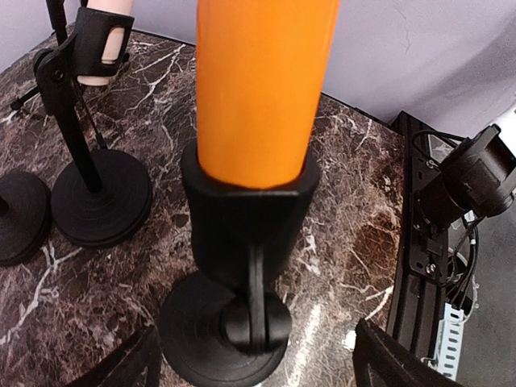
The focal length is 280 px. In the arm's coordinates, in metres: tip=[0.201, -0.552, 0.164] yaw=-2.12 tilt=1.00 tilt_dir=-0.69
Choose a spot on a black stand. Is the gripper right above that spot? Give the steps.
Black stand: at (26, 219)
Where the gripper would land: (257, 341)
Error right in the image ≈ -0.206 m
Error up in the image ≈ 0.091 m
Image right, in the arm's axes = (cos(yaw), sin(yaw)) = (cos(-2.12), sin(-2.12)) = (-0.522, -0.853)
Image up, in the arm's axes = (-sin(yaw), cos(yaw)) = (0.853, -0.522)
Move = error right · image right + error up · image up = -0.206 · (-0.522, -0.853) + 0.091 · (0.853, -0.522) = (0.185, 0.128) m
Goal = tip + move = (0.201, -0.552) + (0.185, 0.128) = (0.386, -0.424) m
Length of the move = √(0.185² + 0.128²) = 0.225 m
Lined up (within 0.02 m)? 0.225 ≥ 0.02, so no
